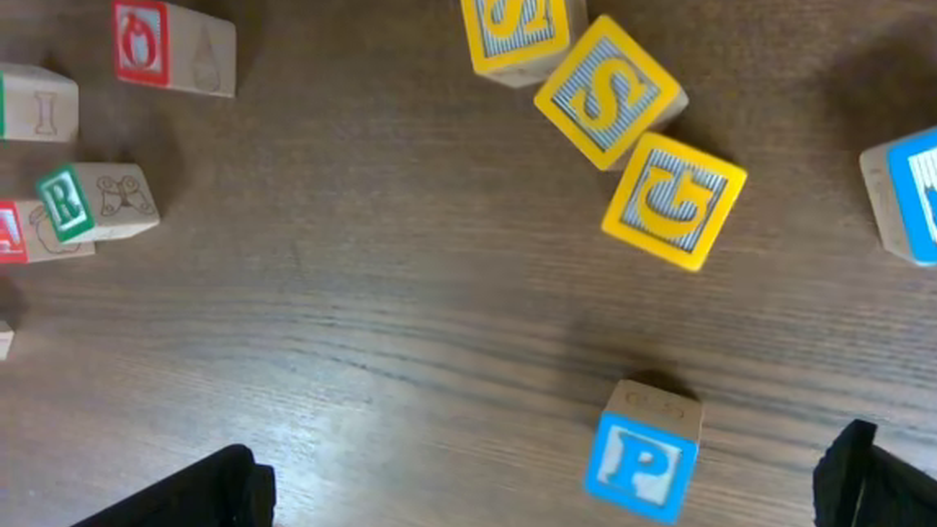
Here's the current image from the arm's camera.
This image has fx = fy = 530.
If the photo were mistakenly rotated 180 degrees and then flipped top-to-bottom, which side of centre would the cube at <677, 190> be on, left or right?
A. right B. left
Answer: B. left
Reading the image from its top edge downward, does the cube at <677, 190> come before the block at <648, 436>?
A. yes B. no
Answer: A. yes
